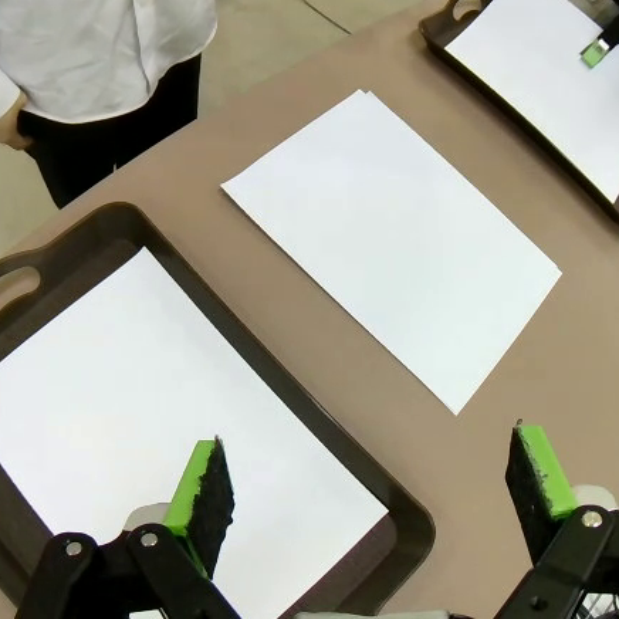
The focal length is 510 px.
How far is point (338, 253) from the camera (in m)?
0.470
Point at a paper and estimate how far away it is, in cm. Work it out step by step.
Pixel: (362, 203)
Opposite edges: (293, 136), (510, 344)
Size in pixels = √((510 − 293)² + (344 − 136)²) = 301 px
Actual size ≈ 30.0 cm
Distance from the camera = focal length × actual size ÷ size in pixels = 510 × 30.0 ÷ 301 = 50.8 cm
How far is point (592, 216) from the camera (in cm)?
57.9
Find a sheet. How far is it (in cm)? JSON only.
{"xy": [602, 114], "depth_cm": 61.5}
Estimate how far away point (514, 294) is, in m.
0.503
